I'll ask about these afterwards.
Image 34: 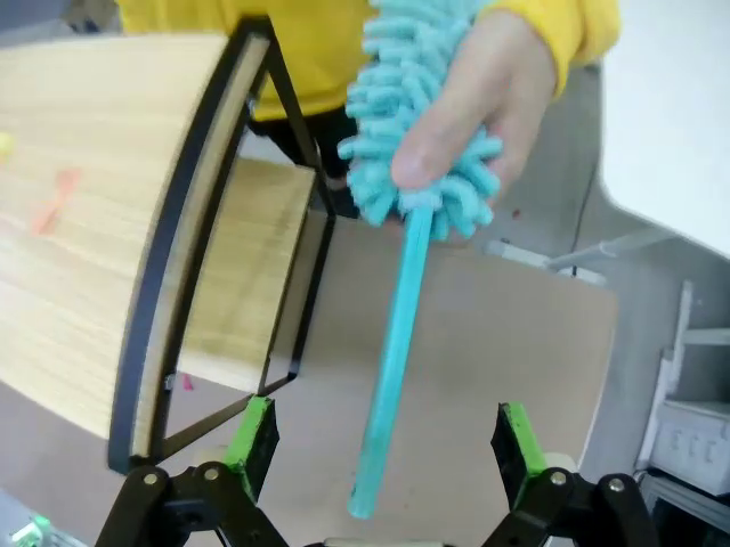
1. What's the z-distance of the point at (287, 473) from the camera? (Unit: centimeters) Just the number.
48.4
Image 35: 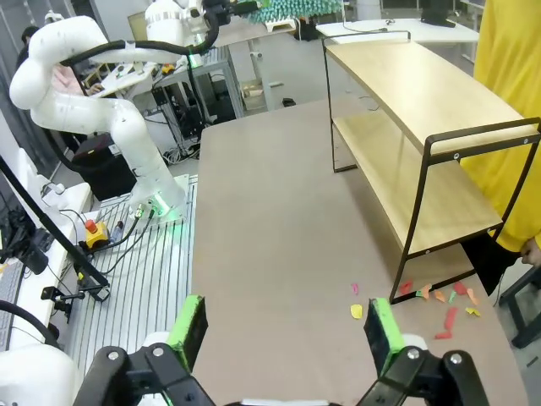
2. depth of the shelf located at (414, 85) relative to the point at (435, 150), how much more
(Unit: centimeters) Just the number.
9.3
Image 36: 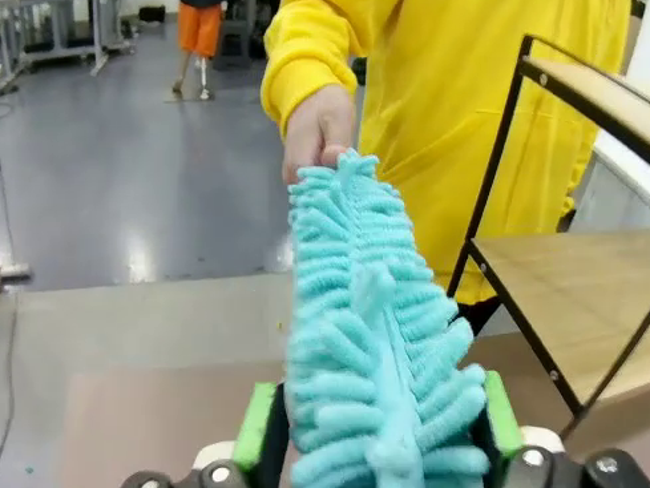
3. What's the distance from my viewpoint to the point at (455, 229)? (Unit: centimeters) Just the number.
68.5
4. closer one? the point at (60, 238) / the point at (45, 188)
point at (60, 238)
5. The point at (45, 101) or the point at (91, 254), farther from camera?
point at (45, 101)
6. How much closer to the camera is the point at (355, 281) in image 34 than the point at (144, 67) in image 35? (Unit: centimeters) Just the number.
160.7
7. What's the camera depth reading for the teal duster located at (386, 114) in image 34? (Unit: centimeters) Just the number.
15.2
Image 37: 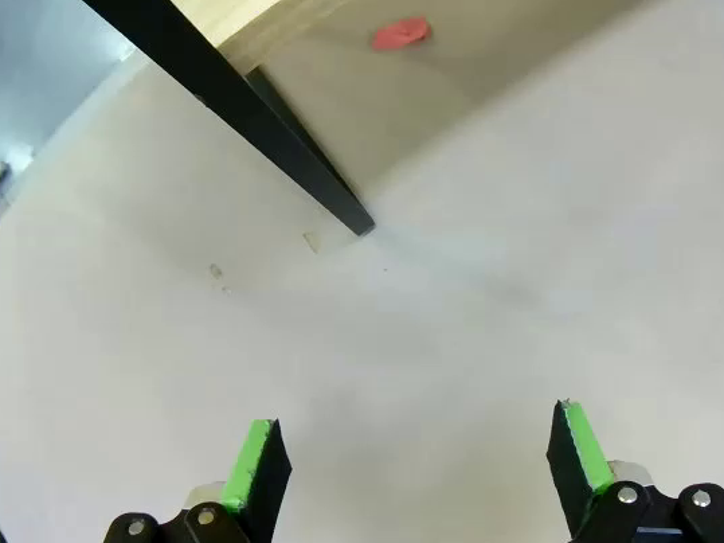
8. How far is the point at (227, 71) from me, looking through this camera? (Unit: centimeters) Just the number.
10.7
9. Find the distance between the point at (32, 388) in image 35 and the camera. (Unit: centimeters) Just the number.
27.9
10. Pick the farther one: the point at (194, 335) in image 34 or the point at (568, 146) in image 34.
point at (568, 146) in image 34
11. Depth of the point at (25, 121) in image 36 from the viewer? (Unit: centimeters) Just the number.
332.5
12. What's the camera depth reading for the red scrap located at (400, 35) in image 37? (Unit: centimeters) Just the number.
26.8
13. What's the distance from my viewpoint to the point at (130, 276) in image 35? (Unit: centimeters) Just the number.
86.8
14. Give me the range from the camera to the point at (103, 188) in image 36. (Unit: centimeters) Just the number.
258.2
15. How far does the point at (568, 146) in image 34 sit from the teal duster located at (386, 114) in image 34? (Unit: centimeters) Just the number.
143.2
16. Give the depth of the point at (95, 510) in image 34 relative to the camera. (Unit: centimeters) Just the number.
52.9
